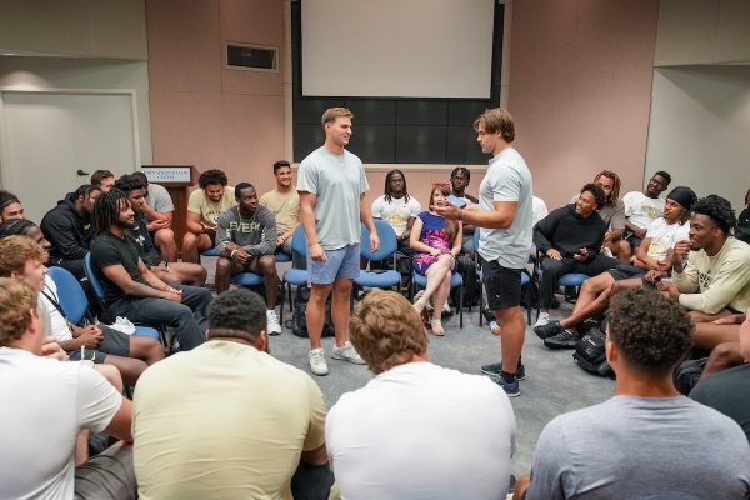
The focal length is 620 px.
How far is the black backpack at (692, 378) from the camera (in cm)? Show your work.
Opposite edges: (703, 357), (682, 394)
True span ≈ 21.5 cm
Span in the image = sqrt((703 - 682)^2 + (394 - 357)^2) = 43 px
Depth = focal length * true span / span in the image = 620 * 21.5 / 43 = 310.0 cm
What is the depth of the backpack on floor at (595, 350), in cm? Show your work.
Opposite edges: (603, 322), (613, 378)
True span ≈ 37.5 cm
Span in the image = sqrt((613 - 603)^2 + (378 - 322)^2) = 57 px
Depth = focal length * true span / span in the image = 620 * 37.5 / 57 = 407.9 cm
